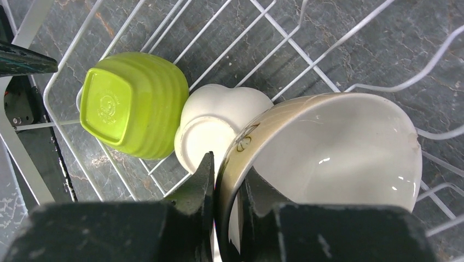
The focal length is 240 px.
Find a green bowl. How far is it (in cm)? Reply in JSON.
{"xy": [135, 87], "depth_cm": 18.9}
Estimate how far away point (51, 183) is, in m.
0.355
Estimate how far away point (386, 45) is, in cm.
18.2
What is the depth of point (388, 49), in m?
0.182
